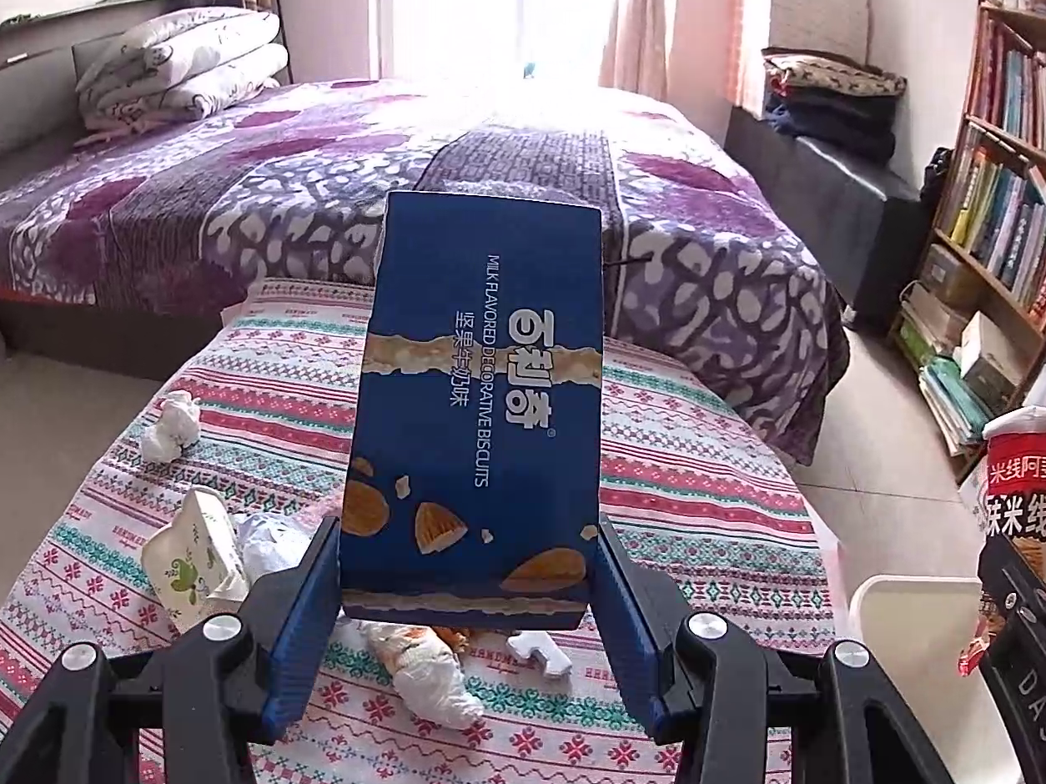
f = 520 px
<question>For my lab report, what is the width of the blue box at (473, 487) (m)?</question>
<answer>Approximately 0.05 metres.</answer>
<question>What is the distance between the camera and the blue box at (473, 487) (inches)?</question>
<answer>Approximately 4 inches.</answer>
